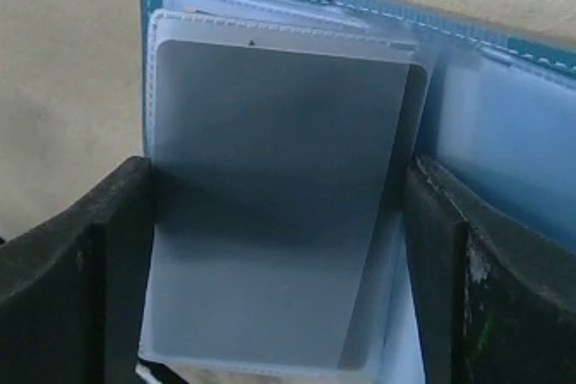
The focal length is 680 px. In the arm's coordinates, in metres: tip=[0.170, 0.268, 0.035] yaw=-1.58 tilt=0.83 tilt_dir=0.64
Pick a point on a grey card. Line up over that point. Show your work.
Grey card: at (275, 132)
Where the gripper would land: (280, 169)
Gap right in the picture ≈ 0.003 m
Gap up in the picture ≈ 0.011 m
Picture right, in the arm's axes = (cos(yaw), sin(yaw)) = (cos(-1.58), sin(-1.58)) = (-0.009, -1.000)
Picture up, in the arm's axes = (-sin(yaw), cos(yaw)) = (1.000, -0.009)
Move = gap right × picture right + gap up × picture up = 0.003 × (-0.009, -1.000) + 0.011 × (1.000, -0.009) = (0.011, -0.003) m
Goal = tip + move = (0.170, 0.268) + (0.011, -0.003) = (0.181, 0.265) m
Length of the move = √(0.011² + (-0.003)²) = 0.011 m
Lined up before moving (within 0.02 m)? 0.011 < 0.02, so yes
